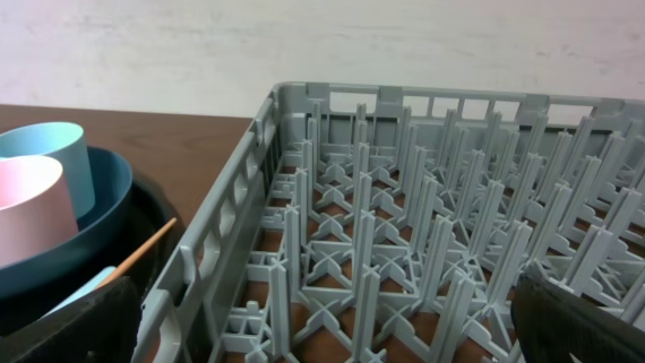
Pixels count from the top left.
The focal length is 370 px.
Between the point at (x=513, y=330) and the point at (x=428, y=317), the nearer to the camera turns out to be the point at (x=513, y=330).
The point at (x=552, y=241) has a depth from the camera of 14.0 inches.
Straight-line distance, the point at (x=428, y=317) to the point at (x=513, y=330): 8.2 inches.
